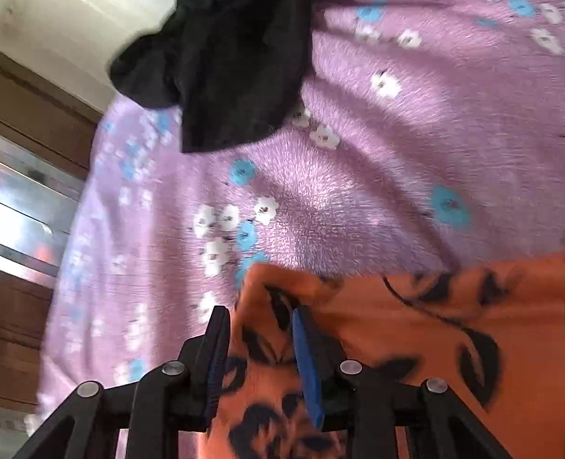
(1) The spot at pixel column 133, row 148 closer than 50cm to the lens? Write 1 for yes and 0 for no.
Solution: 1
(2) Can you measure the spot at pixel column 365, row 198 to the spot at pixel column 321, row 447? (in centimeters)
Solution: 11.9cm.
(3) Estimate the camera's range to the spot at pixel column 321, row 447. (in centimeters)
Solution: 9.0cm.
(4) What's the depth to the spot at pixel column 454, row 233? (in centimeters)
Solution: 11.3cm.
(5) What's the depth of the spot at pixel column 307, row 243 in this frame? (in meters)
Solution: 0.155m.
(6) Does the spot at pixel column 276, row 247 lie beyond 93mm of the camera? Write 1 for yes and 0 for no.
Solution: 1
